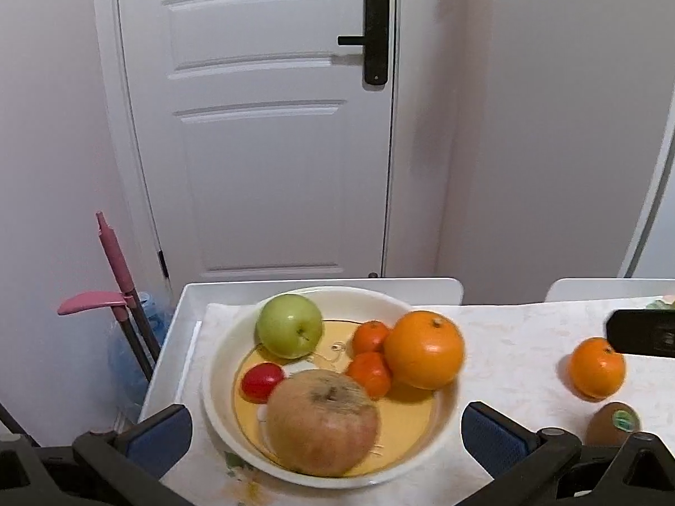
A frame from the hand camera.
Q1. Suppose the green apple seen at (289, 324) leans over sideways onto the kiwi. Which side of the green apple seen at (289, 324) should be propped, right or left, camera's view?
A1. right

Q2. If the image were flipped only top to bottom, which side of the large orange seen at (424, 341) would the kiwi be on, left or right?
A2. right

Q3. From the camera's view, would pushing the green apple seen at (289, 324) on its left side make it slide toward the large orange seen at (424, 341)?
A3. yes

